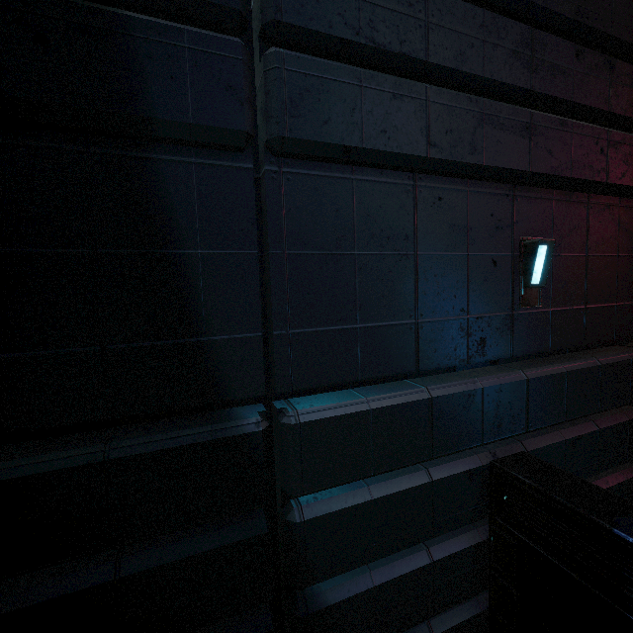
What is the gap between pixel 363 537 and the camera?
127 inches

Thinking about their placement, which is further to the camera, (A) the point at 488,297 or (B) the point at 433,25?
(A) the point at 488,297

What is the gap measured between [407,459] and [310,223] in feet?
8.67

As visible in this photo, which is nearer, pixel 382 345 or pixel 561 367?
pixel 382 345

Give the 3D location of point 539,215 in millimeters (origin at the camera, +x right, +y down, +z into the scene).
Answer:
(2932, -1333, 4160)

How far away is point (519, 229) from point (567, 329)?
5.51ft

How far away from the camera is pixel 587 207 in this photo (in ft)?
14.8

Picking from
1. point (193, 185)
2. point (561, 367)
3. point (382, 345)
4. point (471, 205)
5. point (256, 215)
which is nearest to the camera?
point (193, 185)

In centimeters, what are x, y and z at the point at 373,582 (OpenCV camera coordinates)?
(60, 279, 332)

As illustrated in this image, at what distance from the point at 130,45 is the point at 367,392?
351cm

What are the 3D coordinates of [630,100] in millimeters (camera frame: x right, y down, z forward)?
(4329, -2979, 4363)

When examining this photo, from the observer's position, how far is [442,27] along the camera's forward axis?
3.19 meters

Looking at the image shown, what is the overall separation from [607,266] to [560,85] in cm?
265

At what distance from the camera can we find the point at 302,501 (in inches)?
122

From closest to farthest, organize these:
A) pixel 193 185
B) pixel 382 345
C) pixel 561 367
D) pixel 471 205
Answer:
1. pixel 193 185
2. pixel 382 345
3. pixel 471 205
4. pixel 561 367

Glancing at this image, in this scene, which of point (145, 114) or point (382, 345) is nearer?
point (145, 114)

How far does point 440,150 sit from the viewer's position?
3.27 metres

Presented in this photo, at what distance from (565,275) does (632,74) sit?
2885 mm

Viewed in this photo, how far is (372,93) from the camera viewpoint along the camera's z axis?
2.96 meters

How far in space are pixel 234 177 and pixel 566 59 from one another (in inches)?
172

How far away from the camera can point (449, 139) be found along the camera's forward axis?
330cm

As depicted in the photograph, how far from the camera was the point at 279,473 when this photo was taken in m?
3.11

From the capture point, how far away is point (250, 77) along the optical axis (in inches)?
104
